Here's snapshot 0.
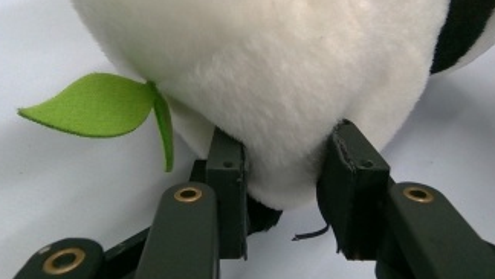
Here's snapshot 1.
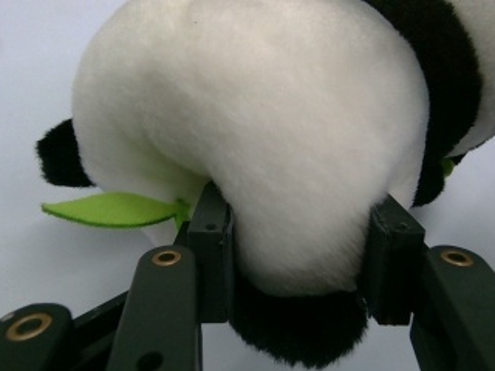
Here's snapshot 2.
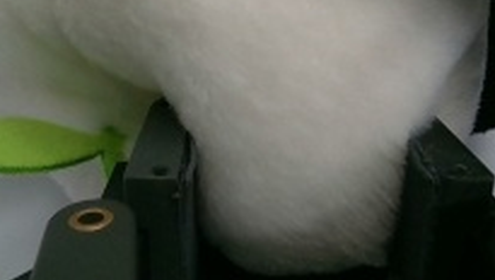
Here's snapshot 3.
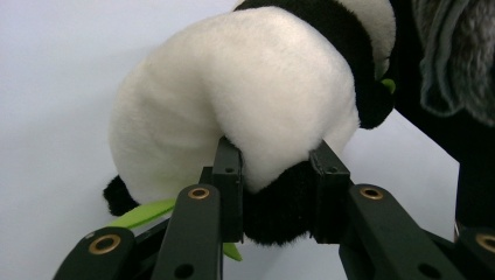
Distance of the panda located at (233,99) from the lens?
8.6 cm
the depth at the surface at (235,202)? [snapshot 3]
7.8 cm
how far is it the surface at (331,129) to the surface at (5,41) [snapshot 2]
6.4 cm
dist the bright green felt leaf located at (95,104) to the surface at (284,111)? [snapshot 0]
4.7 cm
